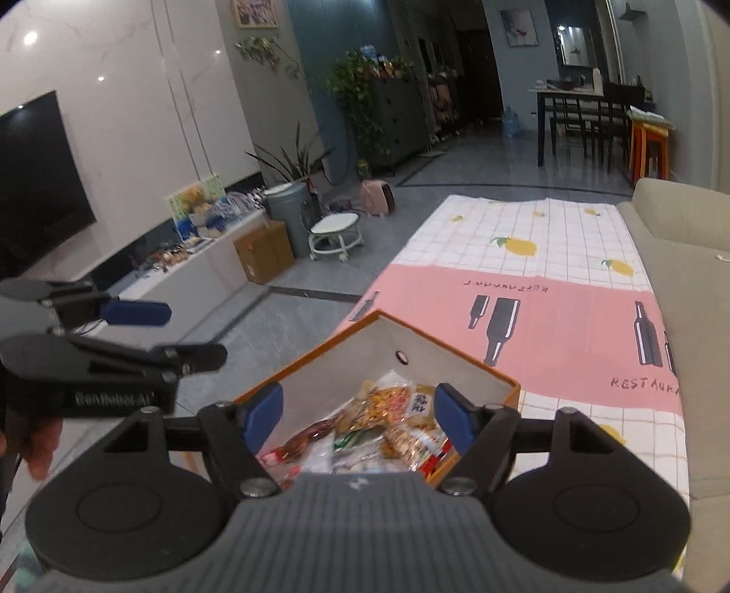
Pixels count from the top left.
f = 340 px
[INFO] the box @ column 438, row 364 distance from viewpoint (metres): 0.39
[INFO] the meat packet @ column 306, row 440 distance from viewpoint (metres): 0.39
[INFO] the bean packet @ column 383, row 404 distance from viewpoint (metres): 0.39
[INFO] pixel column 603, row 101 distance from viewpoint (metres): 1.92
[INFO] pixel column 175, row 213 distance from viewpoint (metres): 1.61
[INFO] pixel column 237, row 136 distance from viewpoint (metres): 1.85
